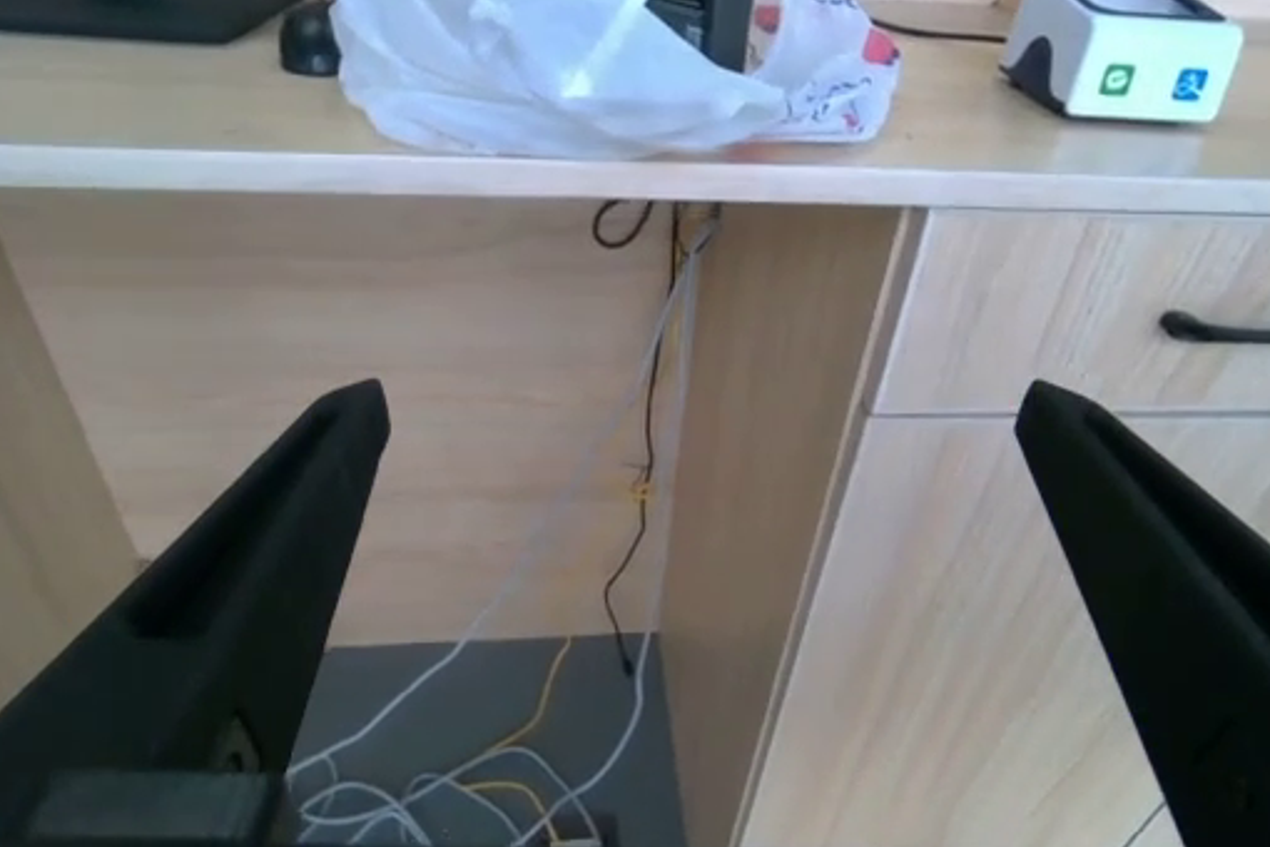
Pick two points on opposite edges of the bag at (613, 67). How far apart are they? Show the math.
Physical size ≈ 28.3 cm
Edge pixels: (342, 67), (897, 67)
Size in pixels = 897 - 342 = 555 px
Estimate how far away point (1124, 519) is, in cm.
10.3
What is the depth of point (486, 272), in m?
0.841
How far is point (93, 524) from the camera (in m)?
0.947
